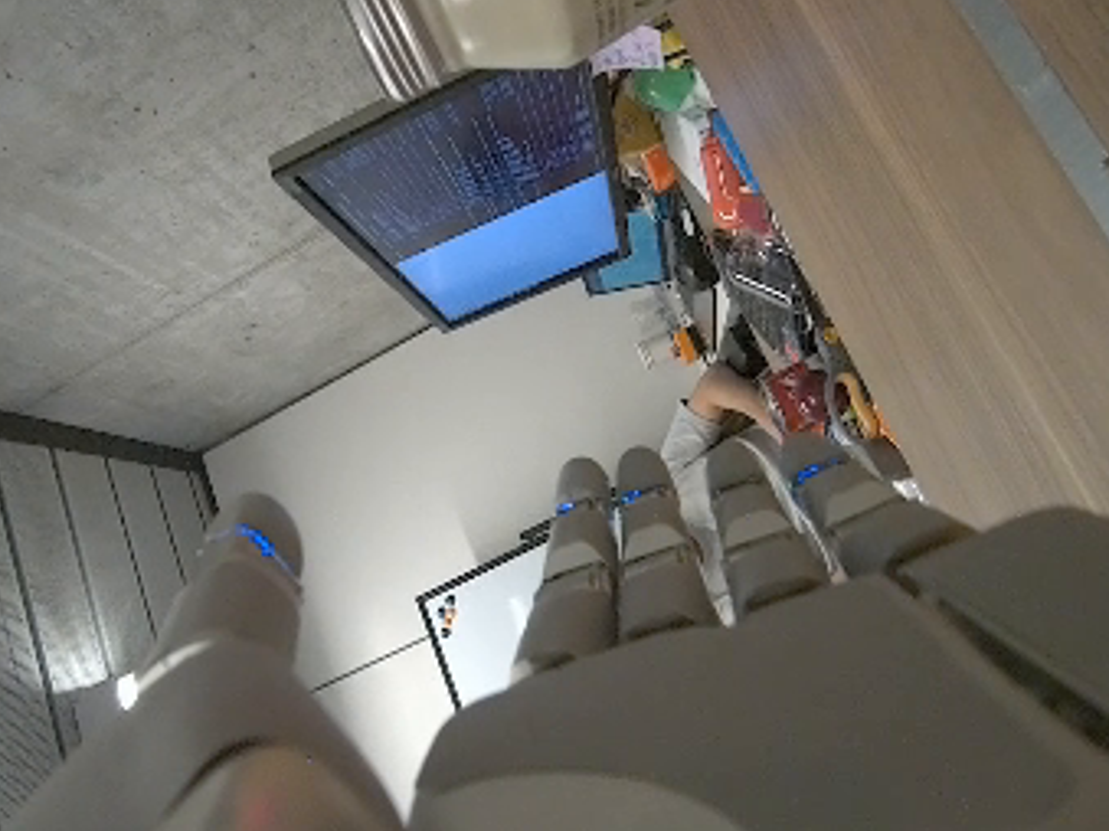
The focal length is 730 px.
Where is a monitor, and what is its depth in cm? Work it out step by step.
Pixel: (459, 184)
Opposite edges: (350, 245), (609, 135)
Span in the image = sqrt((609 - 350)^2 + (245 - 135)^2) = 281 px
Physical span ≈ 36.8 cm
Distance = focal length * physical span / span in the image = 730 * 36.8 / 281 = 95.6 cm
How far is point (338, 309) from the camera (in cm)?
212.3
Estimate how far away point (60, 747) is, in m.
1.651
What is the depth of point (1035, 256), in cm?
26.1
